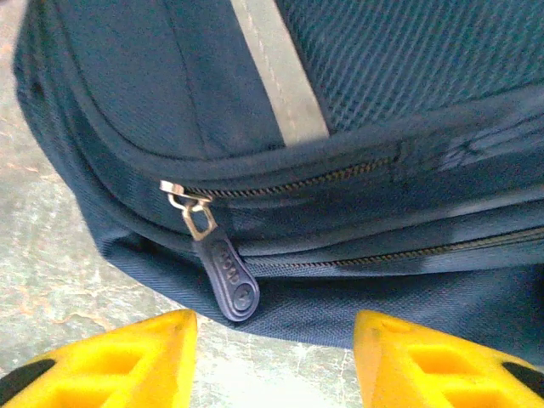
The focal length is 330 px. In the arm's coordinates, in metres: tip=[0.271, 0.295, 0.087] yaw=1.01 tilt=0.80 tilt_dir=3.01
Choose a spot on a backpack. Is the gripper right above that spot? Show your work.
Backpack: pixel (293, 166)
Where the gripper would land: (295, 321)
Gap right in the image ≈ 0.015 m
Gap up in the image ≈ 0.036 m
Image right, in the arm's axes = (cos(yaw), sin(yaw)) = (cos(1.01), sin(1.01)) = (0.532, 0.847)
Image up, in the arm's axes = (-sin(yaw), cos(yaw)) = (-0.847, 0.532)
Move = gap right * image right + gap up * image up = 0.015 * (0.532, 0.847) + 0.036 * (-0.847, 0.532) = (-0.023, 0.032) m
New position = tip + move = (0.271, 0.295) + (-0.023, 0.032) = (0.248, 0.327) m
Length of the move = sqrt((-0.023)^2 + 0.032^2) = 0.039 m
Lined up (within 0.02 m)? 0.039 >= 0.02, so no
